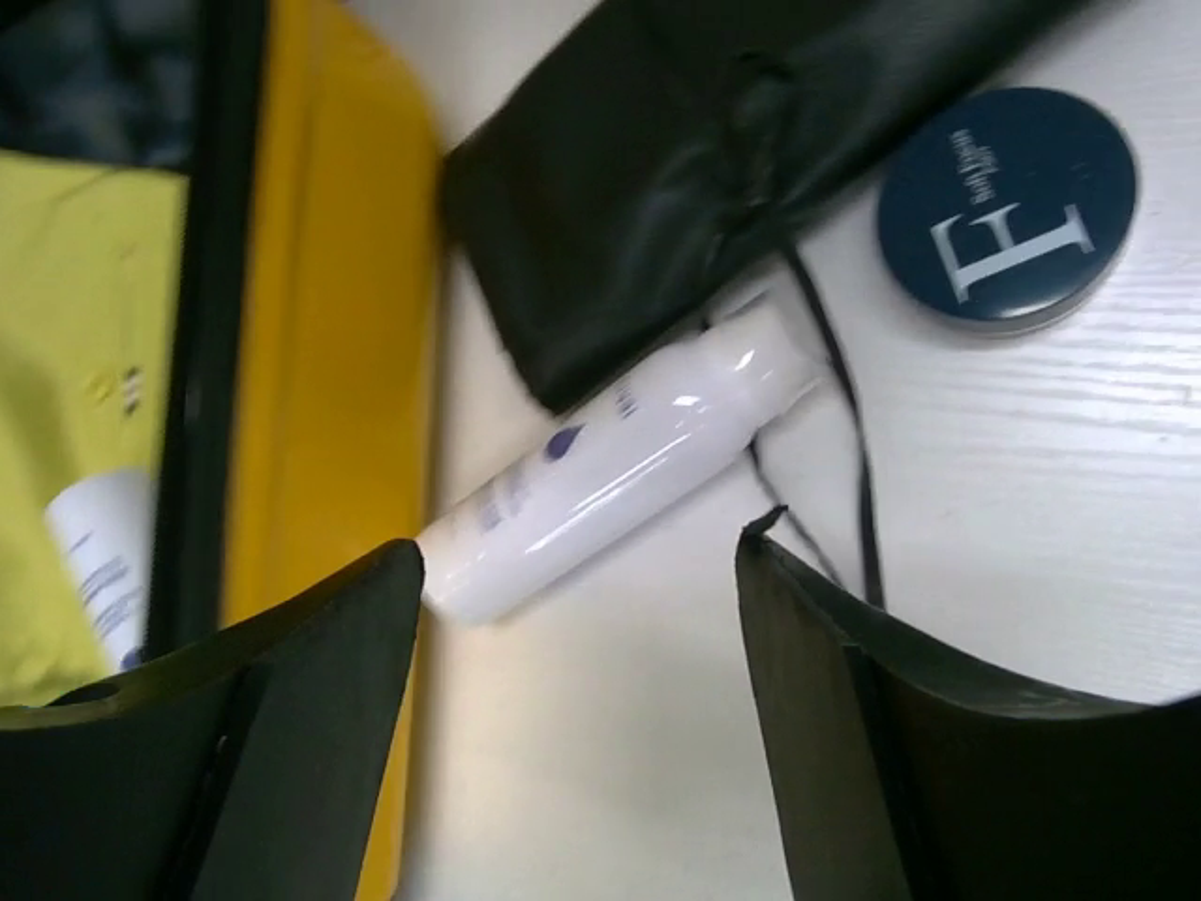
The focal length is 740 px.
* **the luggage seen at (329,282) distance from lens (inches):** 9.8
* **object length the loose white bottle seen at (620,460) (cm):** 15.4
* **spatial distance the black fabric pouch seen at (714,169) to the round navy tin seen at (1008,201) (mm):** 84
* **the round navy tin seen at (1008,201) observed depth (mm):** 193
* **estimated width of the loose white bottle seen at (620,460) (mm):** 42
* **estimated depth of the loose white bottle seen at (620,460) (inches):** 9.1
